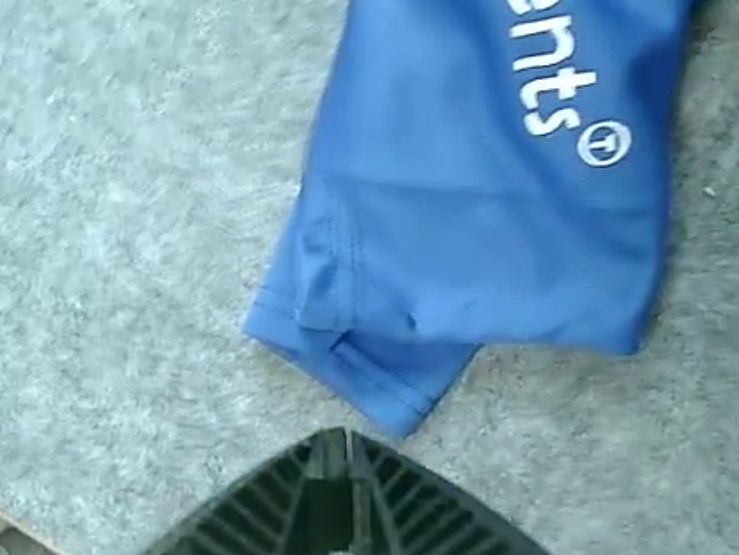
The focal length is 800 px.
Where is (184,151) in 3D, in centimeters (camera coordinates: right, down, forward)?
(-6.4, -4.4, 28.2)

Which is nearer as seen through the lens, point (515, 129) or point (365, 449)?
point (365, 449)

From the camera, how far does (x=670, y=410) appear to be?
246mm

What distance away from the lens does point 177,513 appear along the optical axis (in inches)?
11.27

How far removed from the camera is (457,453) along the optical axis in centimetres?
26.2

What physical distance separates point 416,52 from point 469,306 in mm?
76

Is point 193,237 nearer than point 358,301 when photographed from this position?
No

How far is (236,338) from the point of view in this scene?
280 mm

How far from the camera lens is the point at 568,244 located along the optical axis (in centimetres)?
23.4

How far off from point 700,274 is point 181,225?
174 mm

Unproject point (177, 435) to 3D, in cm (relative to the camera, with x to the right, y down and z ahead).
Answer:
(-6.9, 5.7, 28.6)

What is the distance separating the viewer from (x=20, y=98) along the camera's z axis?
0.297 m

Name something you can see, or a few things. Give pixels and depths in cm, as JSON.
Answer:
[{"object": "blue shirt", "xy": [513, 190], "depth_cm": 23.4}]

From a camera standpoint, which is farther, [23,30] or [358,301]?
[23,30]

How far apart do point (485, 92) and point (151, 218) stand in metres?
0.129

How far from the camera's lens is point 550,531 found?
0.256 m

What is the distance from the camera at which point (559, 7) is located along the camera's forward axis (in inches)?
8.13

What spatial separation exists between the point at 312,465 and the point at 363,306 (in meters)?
0.124
